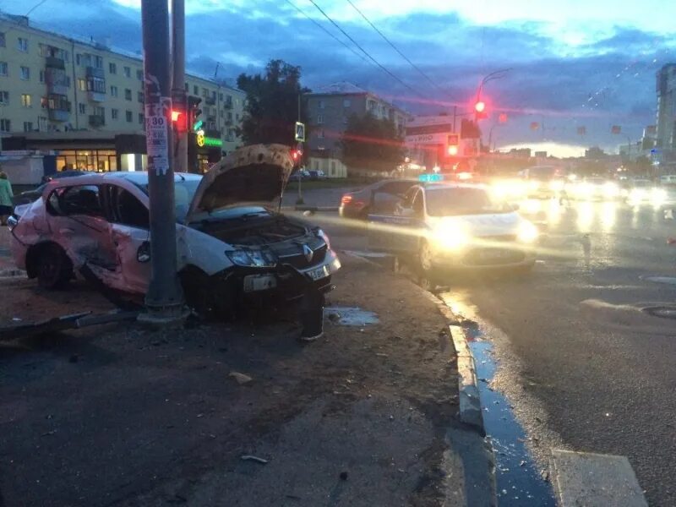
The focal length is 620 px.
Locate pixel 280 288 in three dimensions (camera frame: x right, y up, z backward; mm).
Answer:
(-619, -381, -6781)

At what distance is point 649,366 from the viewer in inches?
226

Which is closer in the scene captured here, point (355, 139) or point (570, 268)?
point (570, 268)

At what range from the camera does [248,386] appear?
5062 mm

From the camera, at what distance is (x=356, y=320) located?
24.0 ft

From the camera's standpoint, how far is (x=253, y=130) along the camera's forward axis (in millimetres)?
51844

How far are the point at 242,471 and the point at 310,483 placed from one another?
42 cm

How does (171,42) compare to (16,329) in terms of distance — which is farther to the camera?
(171,42)

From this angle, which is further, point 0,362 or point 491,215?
point 491,215

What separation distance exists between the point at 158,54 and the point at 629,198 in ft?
131

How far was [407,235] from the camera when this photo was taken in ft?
37.0

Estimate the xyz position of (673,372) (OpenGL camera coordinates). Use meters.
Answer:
(2.99, -1.06, -5.57)

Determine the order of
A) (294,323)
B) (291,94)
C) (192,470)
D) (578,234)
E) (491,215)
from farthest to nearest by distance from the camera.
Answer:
(291,94)
(578,234)
(491,215)
(294,323)
(192,470)

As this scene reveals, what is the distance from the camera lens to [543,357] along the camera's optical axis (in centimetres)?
609

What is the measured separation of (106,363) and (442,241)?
5969 mm

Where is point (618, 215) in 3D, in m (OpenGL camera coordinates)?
(11.36, 1.55, -25.27)

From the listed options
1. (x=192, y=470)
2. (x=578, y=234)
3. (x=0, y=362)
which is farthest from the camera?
(x=578, y=234)

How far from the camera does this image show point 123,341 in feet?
20.1

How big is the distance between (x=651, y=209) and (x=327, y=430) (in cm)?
3047

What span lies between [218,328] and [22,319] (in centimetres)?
236

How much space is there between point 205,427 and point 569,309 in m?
5.42

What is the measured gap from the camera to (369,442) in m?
4.08

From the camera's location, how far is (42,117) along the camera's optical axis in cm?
6519
